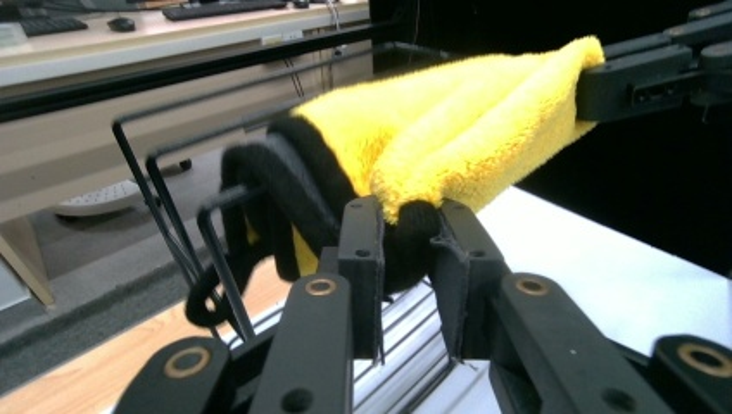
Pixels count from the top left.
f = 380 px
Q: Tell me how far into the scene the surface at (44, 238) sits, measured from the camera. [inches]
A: 59.1
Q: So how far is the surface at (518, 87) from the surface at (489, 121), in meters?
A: 0.040
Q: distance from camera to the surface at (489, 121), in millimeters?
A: 123
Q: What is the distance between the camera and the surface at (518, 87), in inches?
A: 5.9
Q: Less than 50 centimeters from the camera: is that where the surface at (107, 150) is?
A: No
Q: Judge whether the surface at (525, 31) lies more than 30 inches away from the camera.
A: Yes
